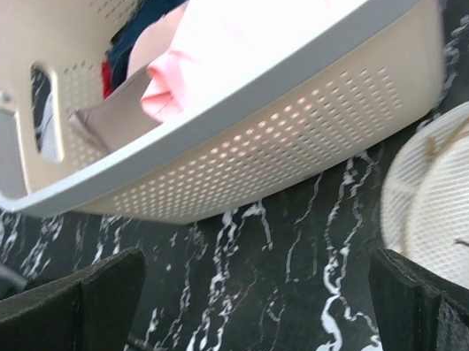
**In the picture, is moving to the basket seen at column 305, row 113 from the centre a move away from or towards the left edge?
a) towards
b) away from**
b) away from

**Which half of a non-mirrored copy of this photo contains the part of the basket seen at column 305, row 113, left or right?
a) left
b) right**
b) right

